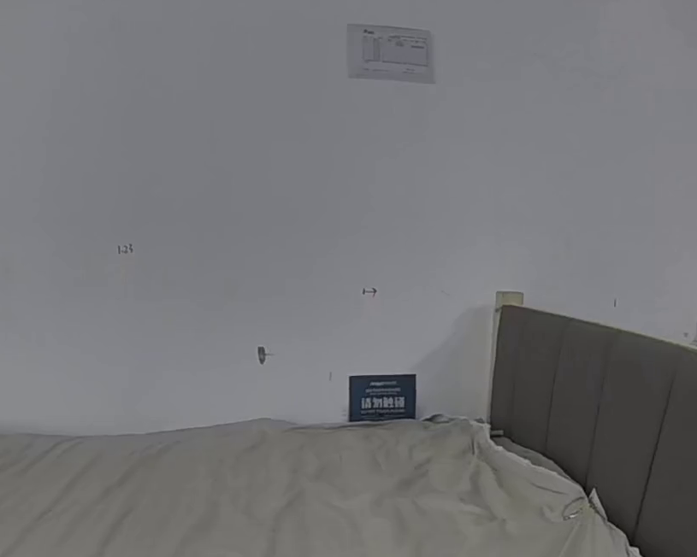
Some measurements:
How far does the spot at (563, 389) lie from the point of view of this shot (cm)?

81.3 cm

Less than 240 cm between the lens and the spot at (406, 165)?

yes

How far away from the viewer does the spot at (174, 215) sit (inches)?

45.7 in

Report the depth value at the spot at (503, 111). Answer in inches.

49.5 in

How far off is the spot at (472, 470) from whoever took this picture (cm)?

82.1 cm

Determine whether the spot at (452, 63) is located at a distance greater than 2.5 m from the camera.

no

